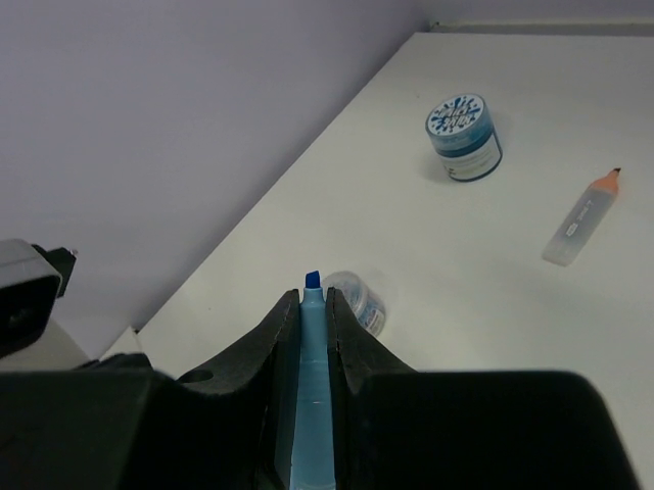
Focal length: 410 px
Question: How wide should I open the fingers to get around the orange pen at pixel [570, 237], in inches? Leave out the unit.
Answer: 0.9

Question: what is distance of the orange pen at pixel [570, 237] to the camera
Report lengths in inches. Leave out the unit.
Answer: 13.3

